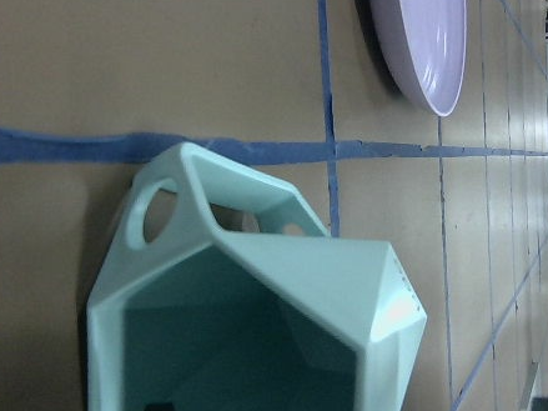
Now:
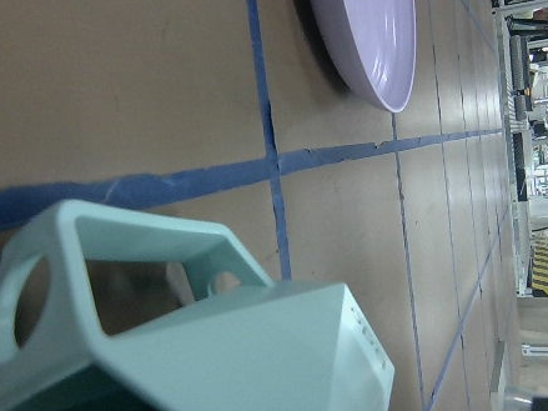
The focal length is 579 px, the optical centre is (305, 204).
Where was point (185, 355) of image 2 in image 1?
[273, 252]
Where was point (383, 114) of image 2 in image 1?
[430, 119]
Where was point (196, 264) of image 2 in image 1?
[268, 215]
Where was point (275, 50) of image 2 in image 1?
[338, 51]
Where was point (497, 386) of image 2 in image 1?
[527, 405]
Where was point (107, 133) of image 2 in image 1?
[208, 101]
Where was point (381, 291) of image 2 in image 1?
[418, 282]
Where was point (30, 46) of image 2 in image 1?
[160, 27]
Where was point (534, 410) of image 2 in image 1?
on the gripper
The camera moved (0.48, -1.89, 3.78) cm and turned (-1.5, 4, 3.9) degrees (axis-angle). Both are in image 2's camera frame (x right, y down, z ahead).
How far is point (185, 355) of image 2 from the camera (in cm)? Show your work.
Match in image 1: (273, 252)
Lens distortion: small
Corrected for the turn = (273, 252) rotated by (1.5, -4, -3.9) degrees = (235, 240)
Disparity in y = 240 - 355 = -115 px
Pixels from centre = 240 - 204 = 36 px
Depth = (focal length * move down - pixels from centre * move ahead) / disparity = (579 * (-1.89) - 36 * 3.78) / (-115) = (-1094.31 - 136.08) / (-115) = -1230.39 / (-115) = 10.7 cm
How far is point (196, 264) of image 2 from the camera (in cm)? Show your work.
Match in image 1: (268, 215)
Lens distortion: small
Corrected for the turn = (268, 215) rotated by (1.5, -4, -3.9) degrees = (228, 204)
Disparity in y = 204 - 264 = -60 px
Pixels from centre = 204 - 204 = 0 px
Depth = (focal length * move down - pixels from centre * move ahead) / disparity = (579 * (-1.89) - 0 * 3.78) / (-60) = (-1094.31 - 0) / (-60) = -1094.31 / (-60) = 18.2 cm
